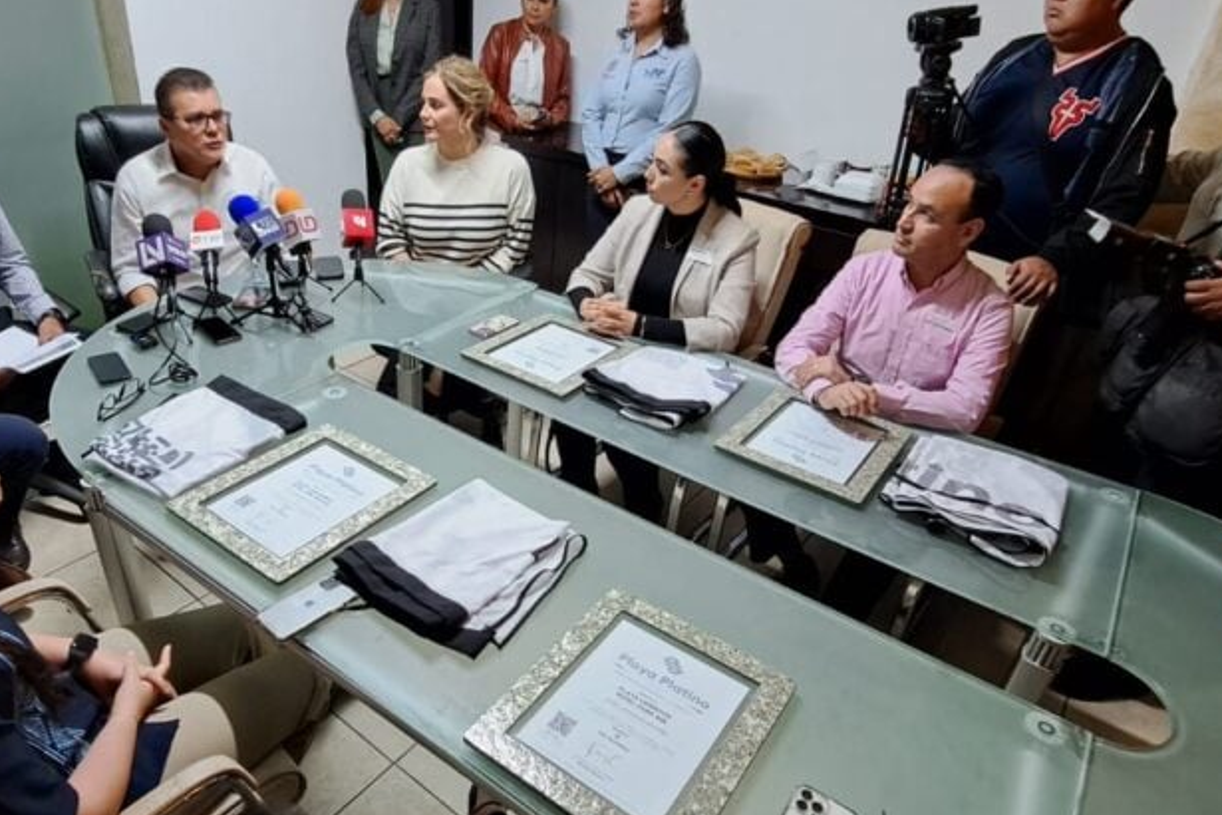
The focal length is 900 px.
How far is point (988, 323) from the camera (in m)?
1.654
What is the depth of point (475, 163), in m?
2.409
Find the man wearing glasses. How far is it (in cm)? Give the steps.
Pixel: (183, 179)
Opposite edges: (134, 303), (213, 80)
Apparent size = sqrt((213 - 134)^2 + (303 - 80)^2) = 237 px
Physical size: about 58.4 cm
Distance = focal length * physical size / apparent size = 900 * 58.4 / 237 = 221.8 cm
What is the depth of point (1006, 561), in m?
1.258
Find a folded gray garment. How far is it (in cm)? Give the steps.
Pixel: (461, 567)
Opposite edges: (346, 585), (587, 543)
Apparent size = sqrt((587 - 346)^2 + (585 - 543)^2) = 245 px
Physical size: about 32.0 cm
Distance = focal length * physical size / apparent size = 900 * 32.0 / 245 = 117.6 cm
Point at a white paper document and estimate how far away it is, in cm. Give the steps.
Pixel: (634, 718)
Opposite edges: (539, 754), (742, 678)
Apparent size = sqrt((742 - 539)^2 + (754 - 678)^2) = 217 px
Physical size: about 24.2 cm
Distance = focal length * physical size / apparent size = 900 * 24.2 / 217 = 100.4 cm
